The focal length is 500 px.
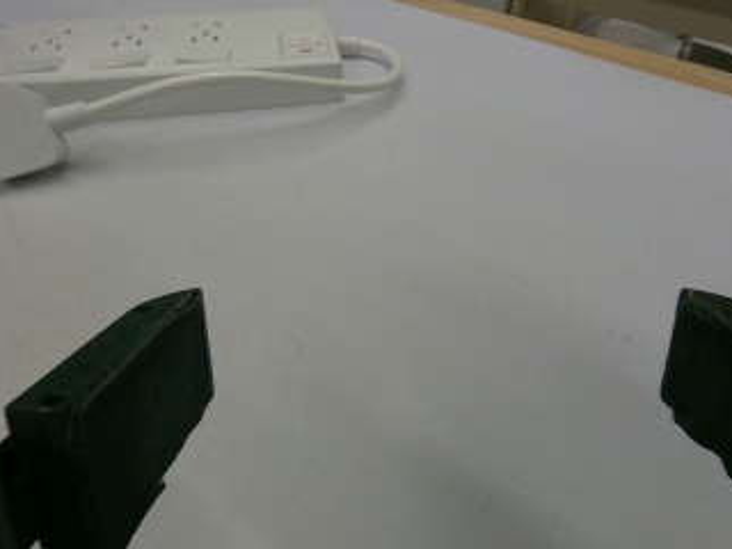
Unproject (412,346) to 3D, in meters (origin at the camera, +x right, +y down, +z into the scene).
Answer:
(0.017, 0.025, 0.174)

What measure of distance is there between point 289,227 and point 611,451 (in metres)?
0.149

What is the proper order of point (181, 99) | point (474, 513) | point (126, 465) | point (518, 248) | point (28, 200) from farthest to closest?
point (181, 99) > point (28, 200) > point (518, 248) > point (474, 513) > point (126, 465)

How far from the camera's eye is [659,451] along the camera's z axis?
0.145m

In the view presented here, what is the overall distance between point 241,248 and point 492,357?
0.110 metres

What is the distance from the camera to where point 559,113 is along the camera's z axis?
28.6 cm

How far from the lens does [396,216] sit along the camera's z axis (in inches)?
8.78

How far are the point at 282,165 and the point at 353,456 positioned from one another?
15.4 centimetres

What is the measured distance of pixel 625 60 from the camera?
15.17 inches

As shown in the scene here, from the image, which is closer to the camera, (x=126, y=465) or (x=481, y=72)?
(x=126, y=465)

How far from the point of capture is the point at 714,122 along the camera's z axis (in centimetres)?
27.8

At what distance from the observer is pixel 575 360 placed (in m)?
0.169

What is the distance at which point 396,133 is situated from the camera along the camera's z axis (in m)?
0.271

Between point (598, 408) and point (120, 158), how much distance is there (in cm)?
24.3

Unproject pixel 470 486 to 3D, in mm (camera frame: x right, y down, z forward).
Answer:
(30, 60, 140)

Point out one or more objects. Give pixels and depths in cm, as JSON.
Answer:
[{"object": "strip", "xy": [136, 51], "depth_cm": 28.5}]

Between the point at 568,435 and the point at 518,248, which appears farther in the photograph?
the point at 518,248

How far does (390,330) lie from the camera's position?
17.9 centimetres
